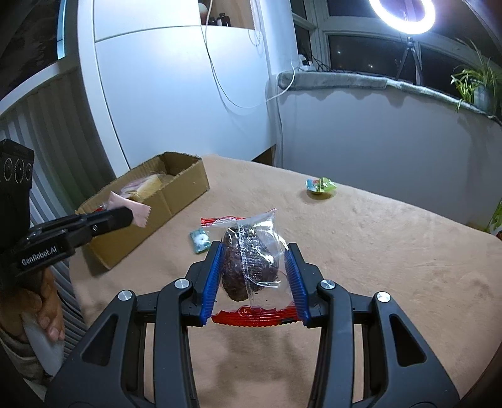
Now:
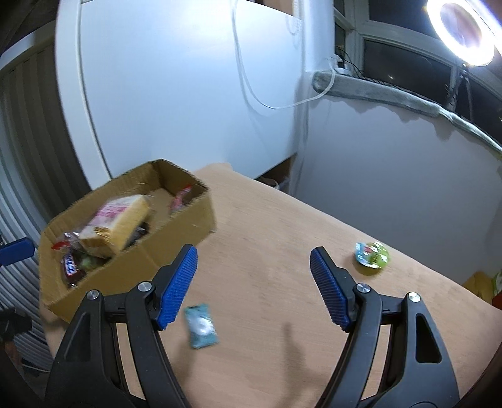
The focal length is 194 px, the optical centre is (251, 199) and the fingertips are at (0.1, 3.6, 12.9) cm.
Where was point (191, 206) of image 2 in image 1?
[190, 168]
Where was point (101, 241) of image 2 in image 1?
[131, 198]
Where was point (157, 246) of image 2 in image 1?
[169, 195]
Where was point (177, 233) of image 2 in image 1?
[182, 187]
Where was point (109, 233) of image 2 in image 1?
[136, 192]
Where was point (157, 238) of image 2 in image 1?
[169, 189]
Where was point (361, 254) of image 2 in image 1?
[311, 185]
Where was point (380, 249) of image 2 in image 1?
[327, 181]
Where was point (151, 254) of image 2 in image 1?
[166, 199]
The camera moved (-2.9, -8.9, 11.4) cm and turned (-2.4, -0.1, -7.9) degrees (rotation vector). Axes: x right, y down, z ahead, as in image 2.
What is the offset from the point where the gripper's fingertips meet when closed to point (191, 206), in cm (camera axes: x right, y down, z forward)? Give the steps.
In image 1: (190, 168)
Lens distortion: too large to triangulate
Estimated depth: about 21.0 cm
Right of the camera: about -6.8 cm
Down from the camera: about 0.8 cm
Offset = (right, down, depth) - fingertips = (-6.8, 0.8, 21.0) - (0.1, 3.6, 12.9) = (-6.9, -2.8, 8.1) cm
Between the fingers? no
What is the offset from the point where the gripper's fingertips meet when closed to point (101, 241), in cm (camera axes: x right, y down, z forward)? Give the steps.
In image 1: (131, 198)
Lens distortion: too large to triangulate
Estimated depth: about 17.1 cm
Right of the camera: about -17.4 cm
Down from the camera: about 4.9 cm
Offset = (right, down, depth) - fingertips = (-17.4, 4.9, 17.1) - (0.1, 3.6, 12.9) = (-17.5, 1.3, 4.2) cm
Between the fingers? no
